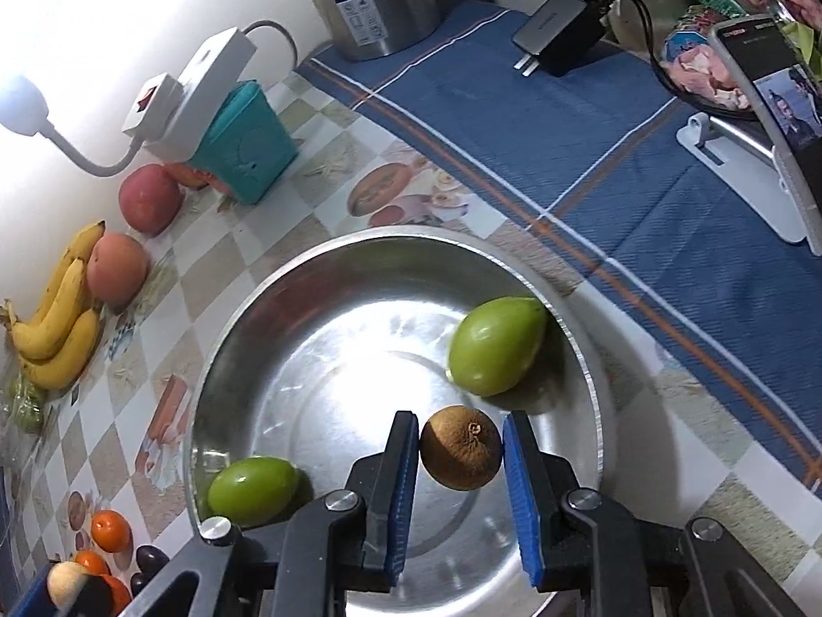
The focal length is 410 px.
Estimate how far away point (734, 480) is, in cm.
15.1
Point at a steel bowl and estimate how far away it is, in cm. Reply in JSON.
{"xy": [243, 326], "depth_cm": 22.8}
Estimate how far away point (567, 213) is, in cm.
23.3
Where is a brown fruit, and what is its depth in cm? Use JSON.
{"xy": [462, 447], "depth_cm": 11.4}
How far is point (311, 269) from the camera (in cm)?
23.1
